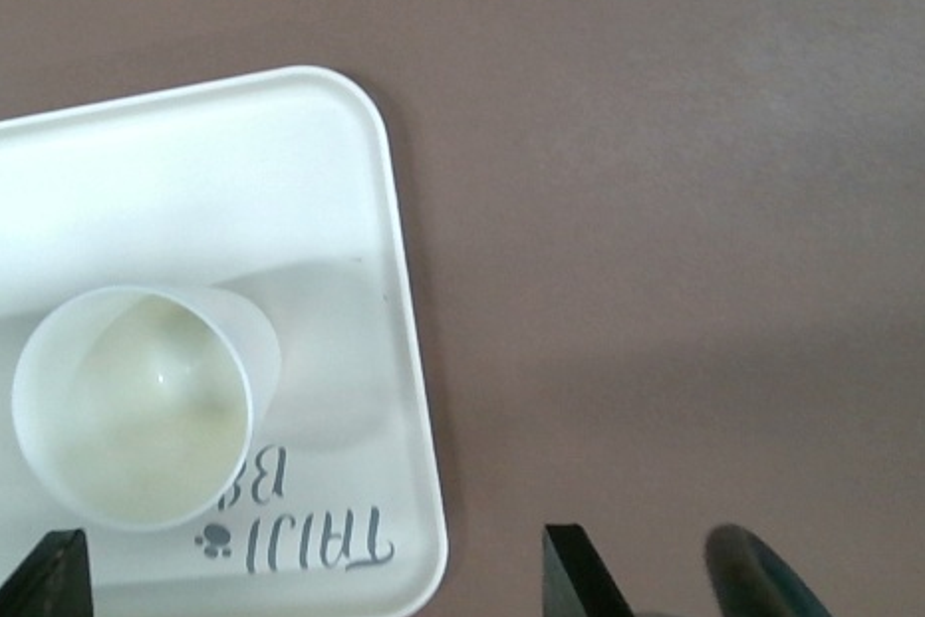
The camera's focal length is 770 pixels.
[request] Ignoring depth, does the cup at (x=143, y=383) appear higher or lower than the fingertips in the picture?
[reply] The cup at (x=143, y=383) is higher in the picture.
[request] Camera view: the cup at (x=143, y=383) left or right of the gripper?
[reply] The cup at (x=143, y=383)? left.
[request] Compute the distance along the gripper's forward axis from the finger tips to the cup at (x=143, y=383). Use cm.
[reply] Approx. 15.5 cm.
